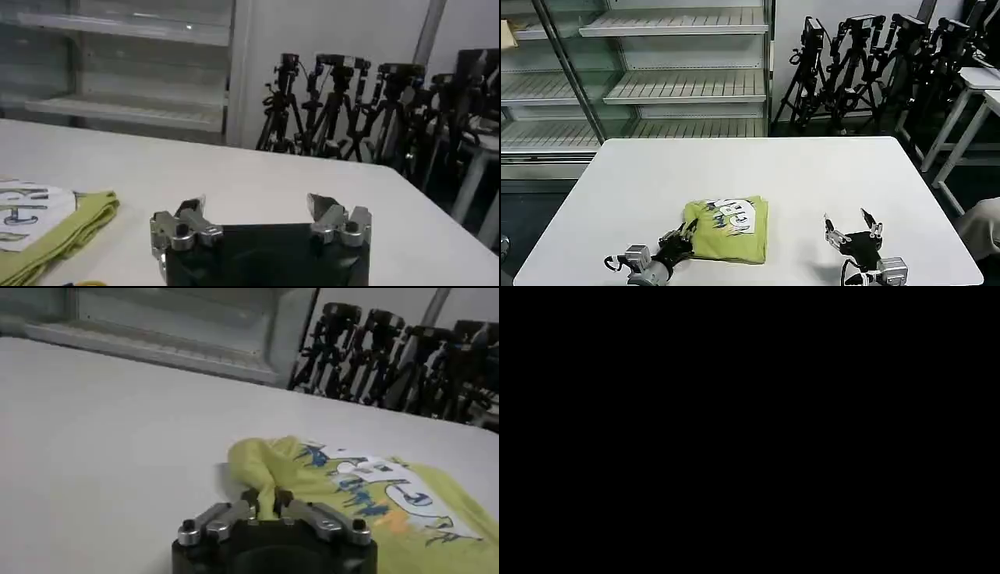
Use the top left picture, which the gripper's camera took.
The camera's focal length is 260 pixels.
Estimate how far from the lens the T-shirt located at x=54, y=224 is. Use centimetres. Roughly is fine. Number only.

31

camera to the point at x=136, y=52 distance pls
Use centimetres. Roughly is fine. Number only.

140

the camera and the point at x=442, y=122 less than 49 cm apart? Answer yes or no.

No

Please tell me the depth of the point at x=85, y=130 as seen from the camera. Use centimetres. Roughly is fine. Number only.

68

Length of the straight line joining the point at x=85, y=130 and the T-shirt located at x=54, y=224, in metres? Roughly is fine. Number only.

0.44

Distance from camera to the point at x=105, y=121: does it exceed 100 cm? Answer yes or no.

Yes

